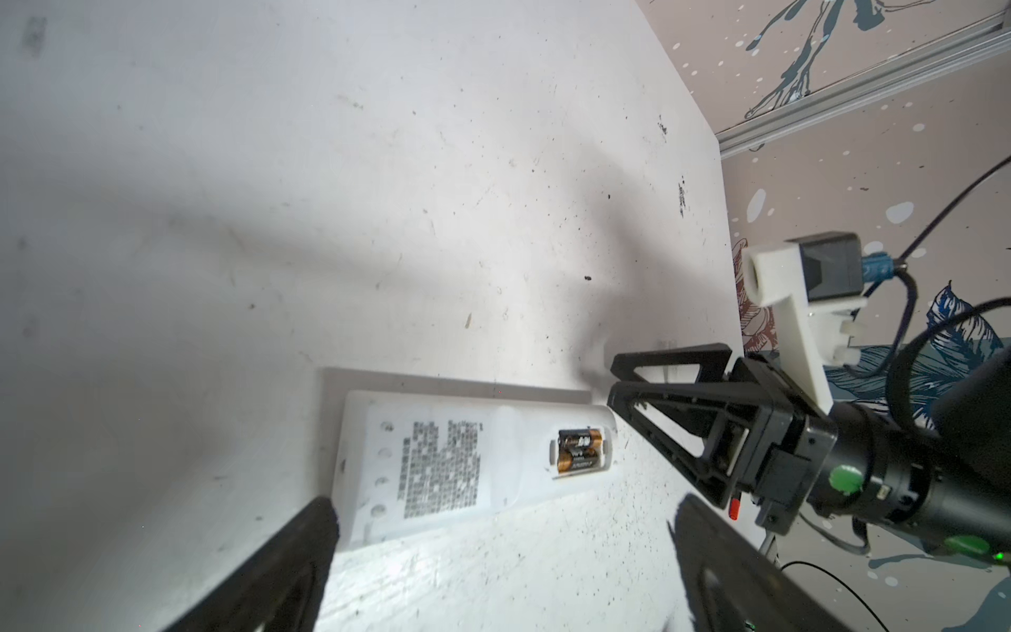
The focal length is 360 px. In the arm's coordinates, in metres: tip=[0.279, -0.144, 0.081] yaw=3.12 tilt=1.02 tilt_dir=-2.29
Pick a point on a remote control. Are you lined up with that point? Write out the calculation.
Remote control: pixel (438, 464)
Going straight down, the gripper lands at: (394, 484)
Offset right in the picture ≈ 0.019 m
Offset up in the picture ≈ 0.003 m
Picture right, in the arm's axes = (cos(yaw), sin(yaw)) = (cos(3.12), sin(3.12)) = (-1.000, 0.022)
Picture up, in the arm's axes = (-sin(yaw), cos(yaw)) = (-0.022, -1.000)
Move = offset right × picture right + offset up × picture up = 0.019 × (-1.000, 0.022) + 0.003 × (-0.022, -1.000) = (-0.019, -0.003) m
New position = tip + move = (0.279, -0.144) + (-0.019, -0.003) = (0.260, -0.147) m
Distance to move = √((-0.019)² + (-0.003)²) = 0.019 m
Lined up (within 0.02 m)? 0.019 < 0.02, so yes
